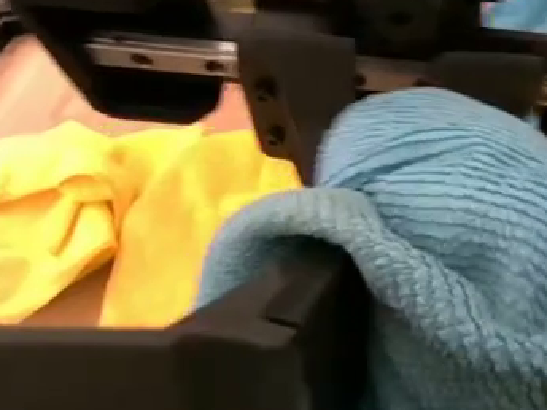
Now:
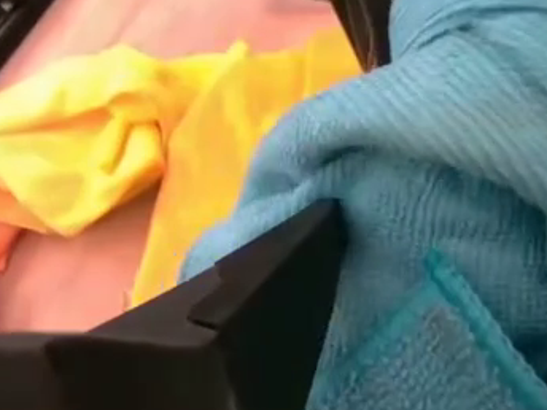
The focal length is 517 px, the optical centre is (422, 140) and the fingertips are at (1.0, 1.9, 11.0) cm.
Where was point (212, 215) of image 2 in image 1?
[168, 296]
